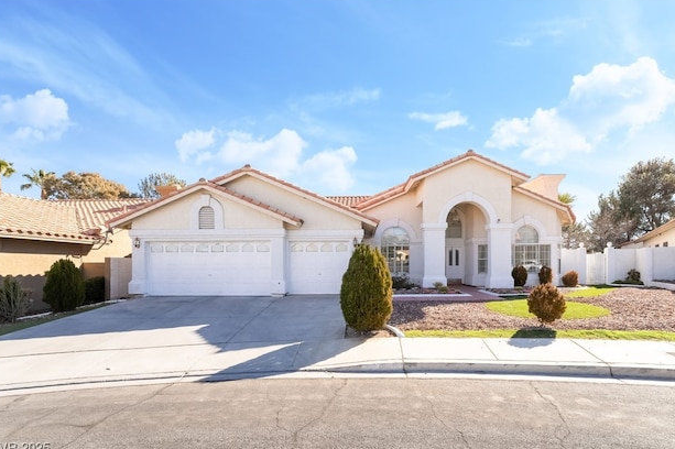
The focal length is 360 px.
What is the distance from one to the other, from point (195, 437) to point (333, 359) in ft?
10.4

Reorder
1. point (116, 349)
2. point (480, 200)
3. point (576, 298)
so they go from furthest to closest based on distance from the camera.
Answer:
point (480, 200), point (576, 298), point (116, 349)

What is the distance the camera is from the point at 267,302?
43.4 ft

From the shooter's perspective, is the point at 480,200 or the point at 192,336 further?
the point at 480,200

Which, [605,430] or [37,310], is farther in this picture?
[37,310]

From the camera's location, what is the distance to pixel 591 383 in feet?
19.2

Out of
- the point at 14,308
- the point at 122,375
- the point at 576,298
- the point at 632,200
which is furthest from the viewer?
the point at 632,200

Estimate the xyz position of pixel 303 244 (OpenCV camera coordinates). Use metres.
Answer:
(-1.44, 0.87, 15.22)

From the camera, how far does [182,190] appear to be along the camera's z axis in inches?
579

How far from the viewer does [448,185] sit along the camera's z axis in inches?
668

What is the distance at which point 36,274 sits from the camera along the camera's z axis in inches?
589

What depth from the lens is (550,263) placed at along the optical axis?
18.2 m

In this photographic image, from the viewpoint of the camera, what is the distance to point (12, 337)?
9324 mm

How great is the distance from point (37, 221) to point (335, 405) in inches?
675

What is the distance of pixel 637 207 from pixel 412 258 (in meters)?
29.7

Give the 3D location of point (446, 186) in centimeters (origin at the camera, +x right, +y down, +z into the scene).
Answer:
(518, -180, 1699)

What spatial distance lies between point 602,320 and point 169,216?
15.4 m

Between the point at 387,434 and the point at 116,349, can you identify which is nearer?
the point at 387,434

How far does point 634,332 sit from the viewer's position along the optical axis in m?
8.44

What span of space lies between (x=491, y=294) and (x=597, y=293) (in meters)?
4.63

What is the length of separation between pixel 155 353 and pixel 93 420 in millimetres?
2979

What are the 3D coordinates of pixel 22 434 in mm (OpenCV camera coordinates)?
(-4008, 2673, 4586)

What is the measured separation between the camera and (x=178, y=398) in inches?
217
